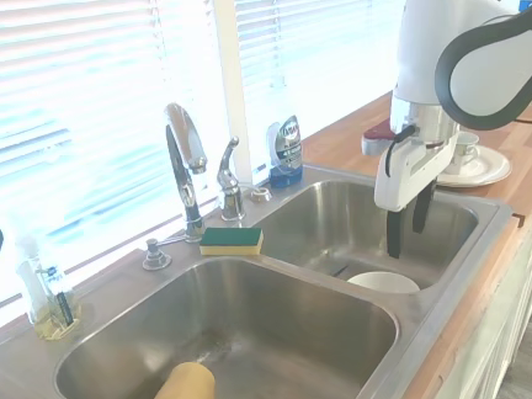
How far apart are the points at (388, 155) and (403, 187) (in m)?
0.05
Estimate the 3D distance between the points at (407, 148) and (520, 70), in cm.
17.4
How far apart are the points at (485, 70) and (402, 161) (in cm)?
15.2
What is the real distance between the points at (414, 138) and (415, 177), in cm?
5.2
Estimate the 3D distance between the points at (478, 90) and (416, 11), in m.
0.15
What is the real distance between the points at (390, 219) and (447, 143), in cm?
15.3
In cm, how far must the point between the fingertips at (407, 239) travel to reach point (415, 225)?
4.0
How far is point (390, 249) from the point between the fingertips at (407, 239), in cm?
4.9
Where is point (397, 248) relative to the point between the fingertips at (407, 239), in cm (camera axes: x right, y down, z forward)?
-2.2, 1.5, -4.4
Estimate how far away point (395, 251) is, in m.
0.72
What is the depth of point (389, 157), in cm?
58.8
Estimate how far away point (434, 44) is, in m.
0.56
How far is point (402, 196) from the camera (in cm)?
62.3
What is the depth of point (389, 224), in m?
0.69
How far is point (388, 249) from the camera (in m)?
0.72
